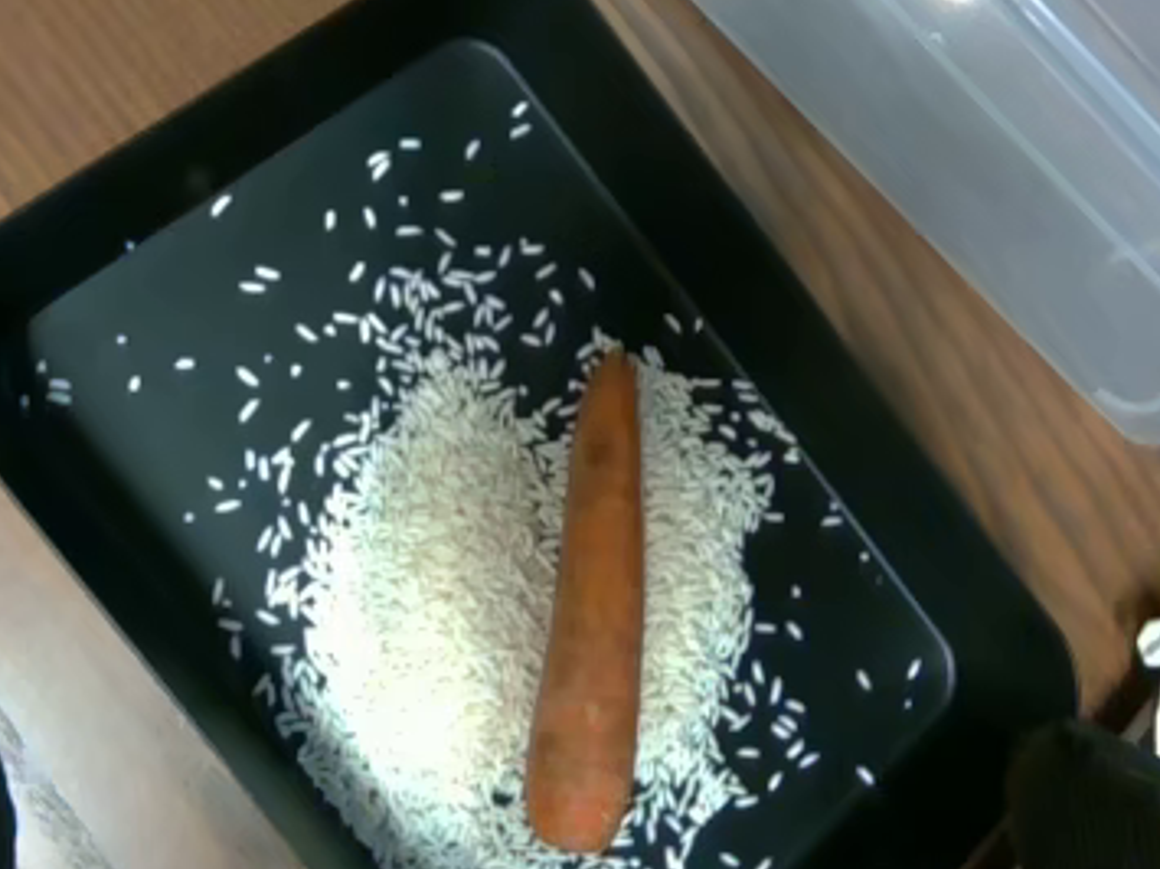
### Actual length of the carrot at pixel (x=586, y=713), please.
Roughly 5 inches

### I'm curious how wide the carrot at pixel (x=586, y=713) is.
Roughly 1 inch

